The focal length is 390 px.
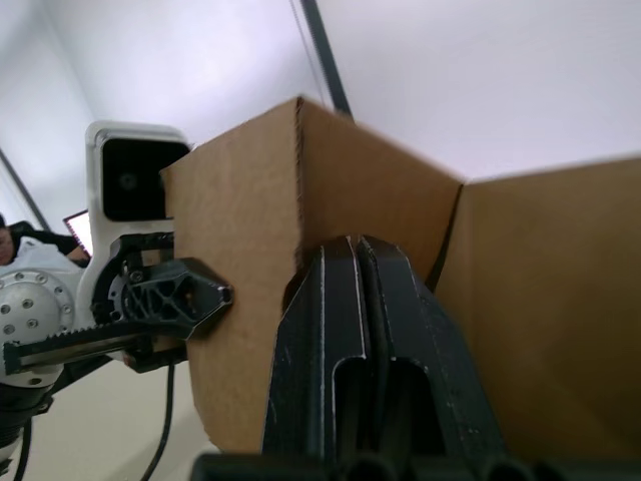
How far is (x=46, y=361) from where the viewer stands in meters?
0.15

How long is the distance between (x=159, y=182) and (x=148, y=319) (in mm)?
74

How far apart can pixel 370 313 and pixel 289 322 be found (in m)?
0.01

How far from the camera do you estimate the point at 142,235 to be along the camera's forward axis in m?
0.19

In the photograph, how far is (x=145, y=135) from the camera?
0.19 meters

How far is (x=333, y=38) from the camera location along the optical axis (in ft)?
2.64

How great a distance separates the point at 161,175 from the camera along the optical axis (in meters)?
0.19

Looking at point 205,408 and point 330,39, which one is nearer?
point 205,408

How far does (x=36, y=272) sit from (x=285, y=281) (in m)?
0.21

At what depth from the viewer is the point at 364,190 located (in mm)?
110

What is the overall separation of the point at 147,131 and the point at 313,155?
0.418ft

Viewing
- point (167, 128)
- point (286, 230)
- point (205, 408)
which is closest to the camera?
point (286, 230)

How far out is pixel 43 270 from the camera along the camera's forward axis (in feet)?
0.76

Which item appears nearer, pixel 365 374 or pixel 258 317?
pixel 365 374

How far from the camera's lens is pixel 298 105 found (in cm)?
8.8

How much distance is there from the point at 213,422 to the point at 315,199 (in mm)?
81

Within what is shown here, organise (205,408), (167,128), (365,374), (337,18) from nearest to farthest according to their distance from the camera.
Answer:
(365,374) → (205,408) → (167,128) → (337,18)

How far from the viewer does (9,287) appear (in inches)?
8.62

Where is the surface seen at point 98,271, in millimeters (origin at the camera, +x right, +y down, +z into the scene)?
(-108, 17, 188)

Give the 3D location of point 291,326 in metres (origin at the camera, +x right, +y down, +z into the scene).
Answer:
(-0.005, 0.015, 0.067)

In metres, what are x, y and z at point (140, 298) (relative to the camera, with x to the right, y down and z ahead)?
(-0.074, 0.025, 0.159)

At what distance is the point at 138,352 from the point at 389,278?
141mm

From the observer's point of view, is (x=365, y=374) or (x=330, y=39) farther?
(x=330, y=39)
